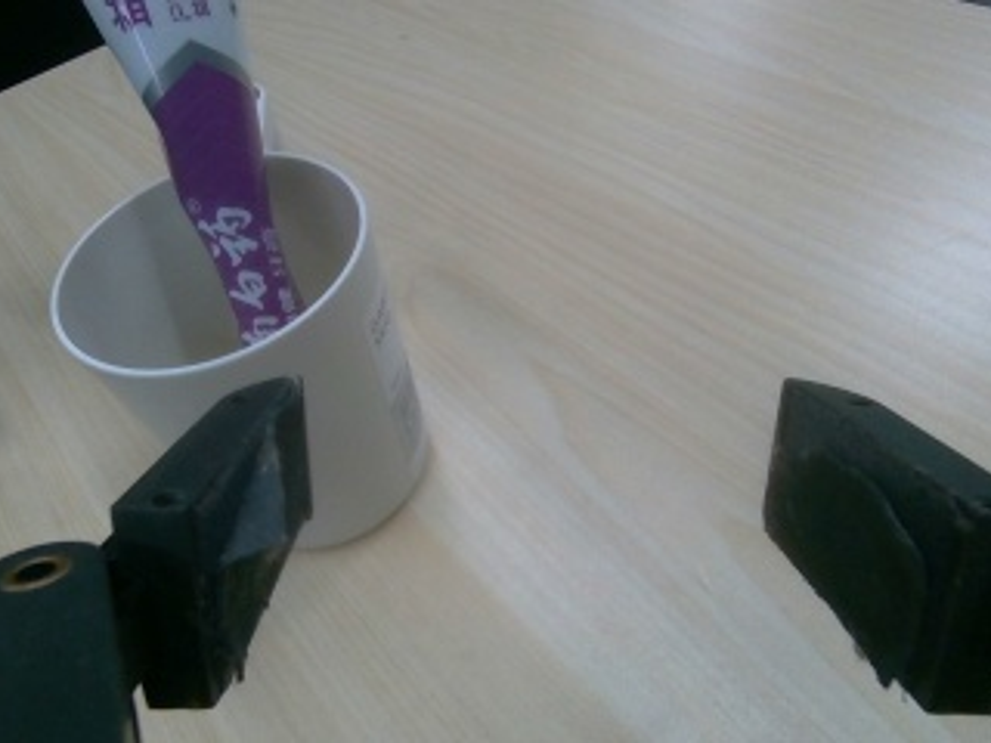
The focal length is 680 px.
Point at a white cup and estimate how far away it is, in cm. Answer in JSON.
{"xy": [140, 311], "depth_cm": 18.2}
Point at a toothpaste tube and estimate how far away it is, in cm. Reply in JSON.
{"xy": [174, 38], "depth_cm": 14.0}
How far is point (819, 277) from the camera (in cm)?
25.9
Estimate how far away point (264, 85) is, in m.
0.411
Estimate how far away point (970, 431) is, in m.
0.211
